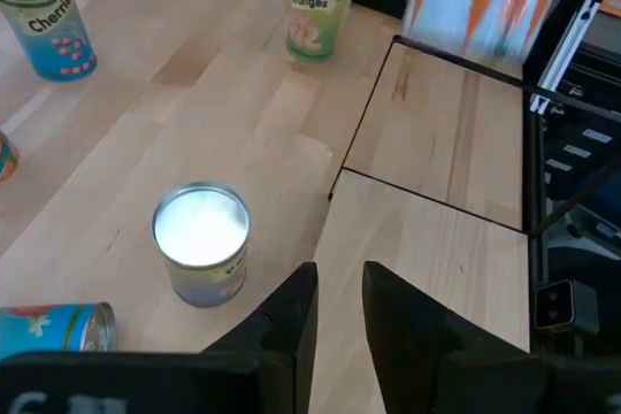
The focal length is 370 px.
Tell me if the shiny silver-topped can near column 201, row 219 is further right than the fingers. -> Nope.
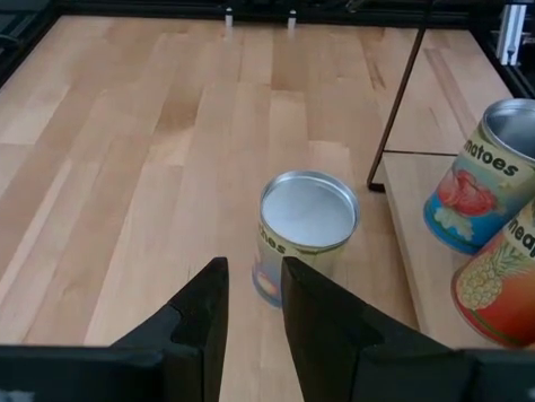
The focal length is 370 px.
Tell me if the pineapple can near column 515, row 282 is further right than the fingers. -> Yep.
